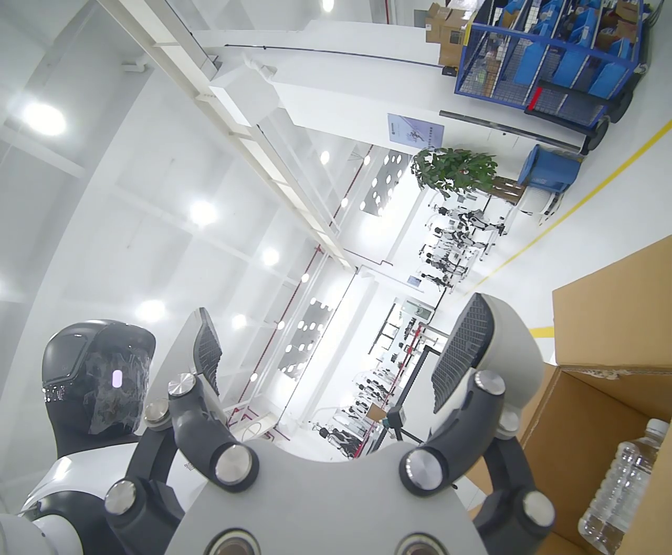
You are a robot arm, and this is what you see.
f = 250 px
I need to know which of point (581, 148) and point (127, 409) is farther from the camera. Point (581, 148)
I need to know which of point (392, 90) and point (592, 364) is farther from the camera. Point (392, 90)
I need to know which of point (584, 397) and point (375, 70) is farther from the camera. Point (375, 70)
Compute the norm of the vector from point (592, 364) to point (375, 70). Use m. Approximately 4.0 m
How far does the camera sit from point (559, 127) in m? Approximately 2.7 m
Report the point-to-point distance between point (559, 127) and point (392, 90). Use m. Approximately 2.0 m
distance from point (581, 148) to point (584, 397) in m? Approximately 3.8 m
